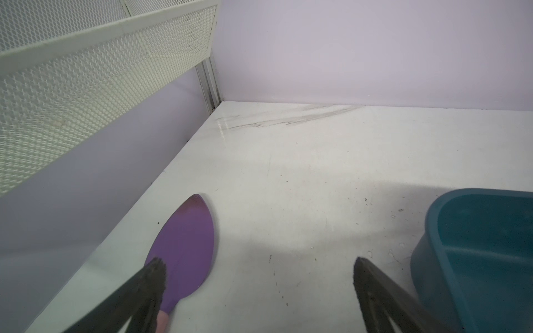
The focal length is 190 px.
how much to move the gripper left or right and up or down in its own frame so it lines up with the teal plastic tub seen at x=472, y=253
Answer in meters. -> In the end effector's frame, pointing the fingers straight at the teal plastic tub seen at x=472, y=253 calls for a shift of 0.184 meters to the right and 0.050 meters down.
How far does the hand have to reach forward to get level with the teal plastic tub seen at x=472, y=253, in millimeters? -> In the gripper's forward direction, the gap from the tips to the teal plastic tub seen at x=472, y=253 measures 48 millimeters.
